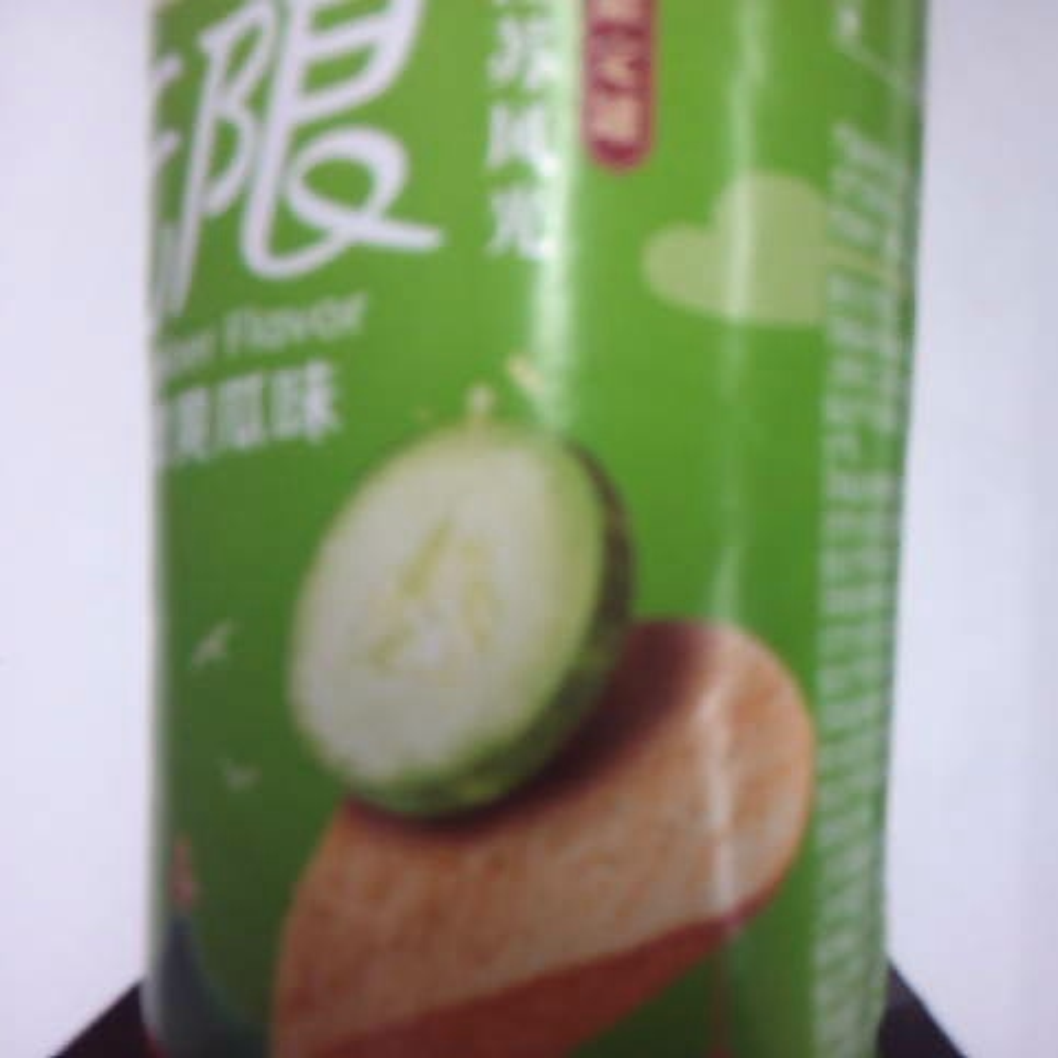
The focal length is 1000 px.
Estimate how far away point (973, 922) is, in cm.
26.8
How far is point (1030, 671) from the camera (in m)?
0.276
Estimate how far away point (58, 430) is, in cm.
25.9
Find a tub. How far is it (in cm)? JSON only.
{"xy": [525, 505], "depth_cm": 6.0}
